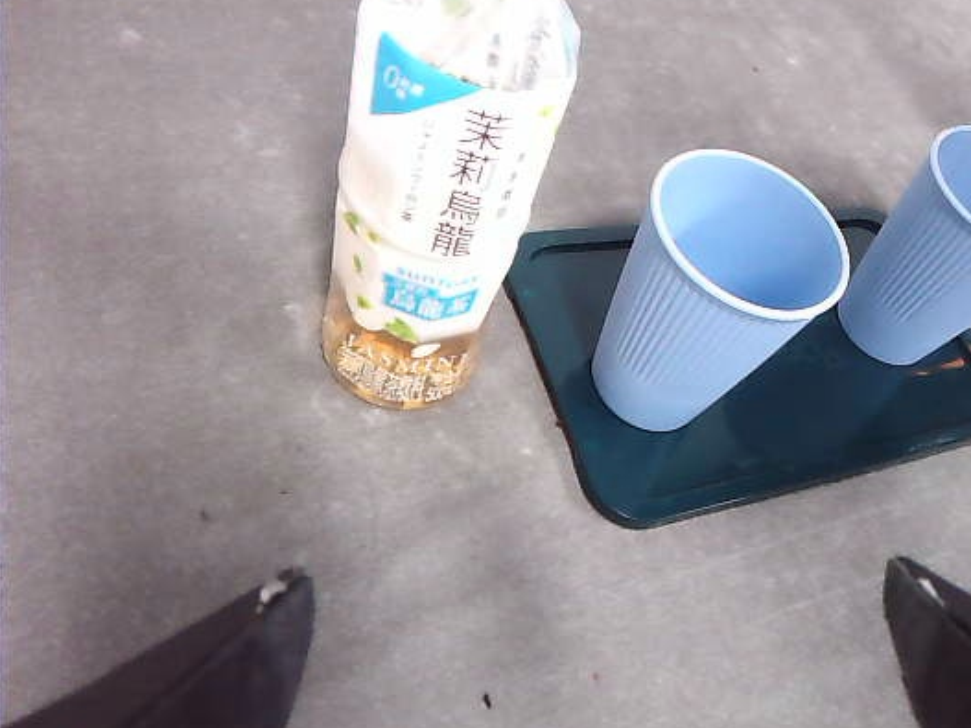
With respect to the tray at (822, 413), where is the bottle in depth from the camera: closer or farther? closer
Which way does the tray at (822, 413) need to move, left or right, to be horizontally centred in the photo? left
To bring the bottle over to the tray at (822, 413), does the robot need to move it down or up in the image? down
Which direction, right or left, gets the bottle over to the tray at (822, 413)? right
